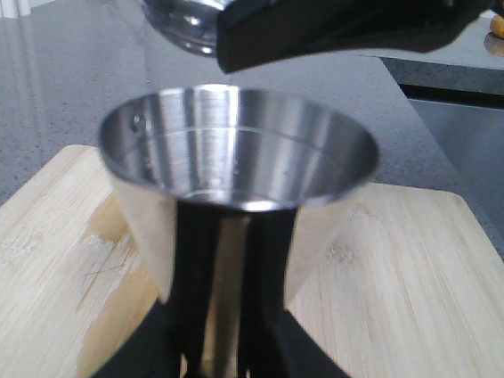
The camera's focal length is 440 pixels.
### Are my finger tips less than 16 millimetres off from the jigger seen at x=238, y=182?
no

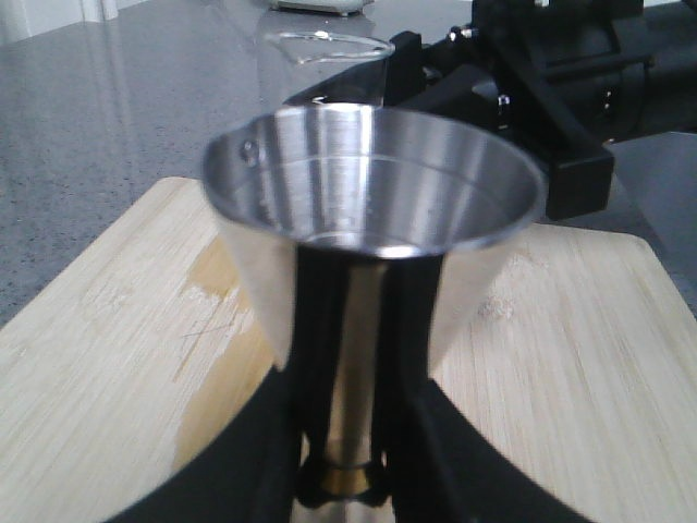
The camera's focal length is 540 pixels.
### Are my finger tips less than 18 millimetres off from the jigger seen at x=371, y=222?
no

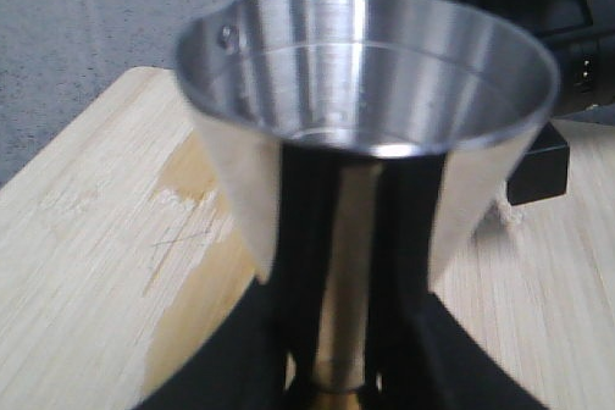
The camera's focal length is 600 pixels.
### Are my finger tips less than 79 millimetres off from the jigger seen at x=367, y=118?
yes

